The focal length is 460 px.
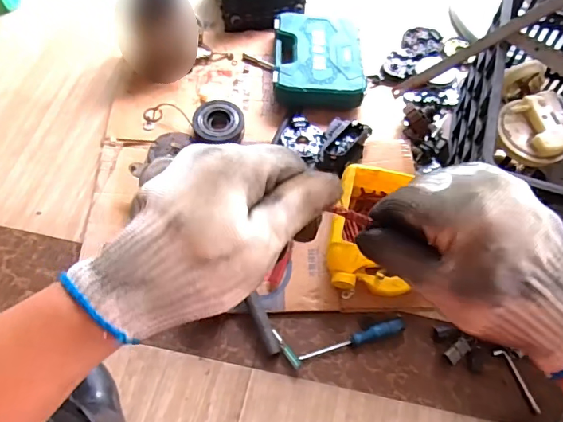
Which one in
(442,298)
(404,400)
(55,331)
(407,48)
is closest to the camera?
(55,331)

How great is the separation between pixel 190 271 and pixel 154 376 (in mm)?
626

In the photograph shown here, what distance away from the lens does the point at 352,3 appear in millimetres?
1210

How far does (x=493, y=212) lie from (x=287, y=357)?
605 mm

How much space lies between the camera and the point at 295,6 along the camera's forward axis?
1144mm

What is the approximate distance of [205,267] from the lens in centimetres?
22.1

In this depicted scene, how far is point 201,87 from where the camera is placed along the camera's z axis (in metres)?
1.082

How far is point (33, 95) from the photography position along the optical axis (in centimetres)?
108.0

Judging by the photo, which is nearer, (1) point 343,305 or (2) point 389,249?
(2) point 389,249

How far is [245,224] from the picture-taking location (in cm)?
22.7

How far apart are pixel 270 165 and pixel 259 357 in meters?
0.608

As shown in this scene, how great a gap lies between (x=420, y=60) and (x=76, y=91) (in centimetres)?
79.1

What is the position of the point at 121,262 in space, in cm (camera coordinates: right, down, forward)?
(-7.4, 2.4, 22.4)

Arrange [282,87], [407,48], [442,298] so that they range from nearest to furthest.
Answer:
[442,298] < [282,87] < [407,48]

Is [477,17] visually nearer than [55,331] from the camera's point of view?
No

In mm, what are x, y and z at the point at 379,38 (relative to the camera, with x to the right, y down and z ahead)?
(244, -427, 1146)

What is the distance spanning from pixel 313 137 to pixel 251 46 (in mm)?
323

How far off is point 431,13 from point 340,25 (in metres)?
0.287

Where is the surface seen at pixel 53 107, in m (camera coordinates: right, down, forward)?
(-0.493, -0.226, 1.061)

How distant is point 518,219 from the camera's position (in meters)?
0.224

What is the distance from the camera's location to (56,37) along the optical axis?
117.0cm

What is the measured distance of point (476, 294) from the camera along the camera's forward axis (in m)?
0.227

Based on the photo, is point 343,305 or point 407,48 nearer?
point 343,305
